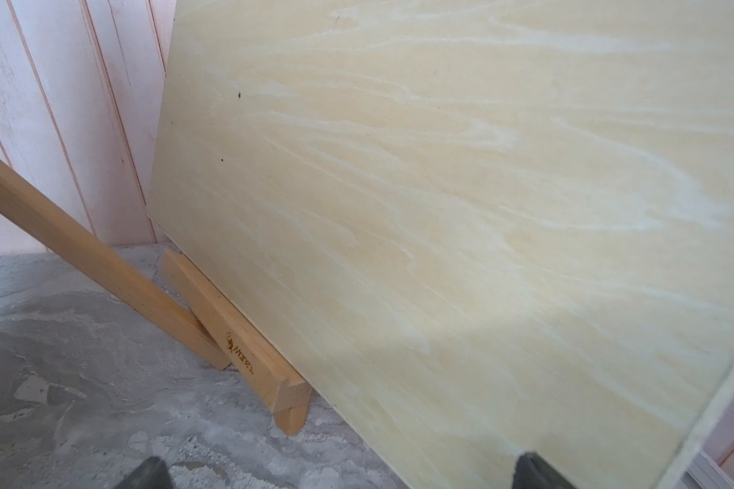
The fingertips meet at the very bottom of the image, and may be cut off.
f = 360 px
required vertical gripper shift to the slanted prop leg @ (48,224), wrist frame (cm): 2.3 up
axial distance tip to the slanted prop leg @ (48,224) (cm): 12.1
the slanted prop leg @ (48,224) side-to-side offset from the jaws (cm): 16.3 to the left
